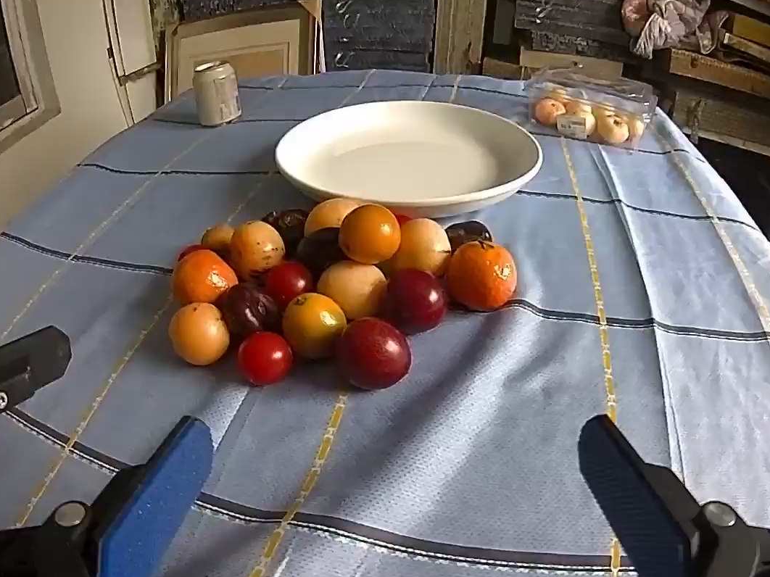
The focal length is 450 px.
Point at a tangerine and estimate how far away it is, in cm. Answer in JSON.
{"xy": [483, 275], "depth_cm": 27.4}
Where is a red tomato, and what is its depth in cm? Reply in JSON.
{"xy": [265, 354], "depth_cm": 23.9}
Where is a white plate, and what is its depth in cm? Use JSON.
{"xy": [415, 157], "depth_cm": 45.5}
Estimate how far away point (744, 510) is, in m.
0.167
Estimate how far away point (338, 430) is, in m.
0.229
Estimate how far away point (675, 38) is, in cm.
97.9
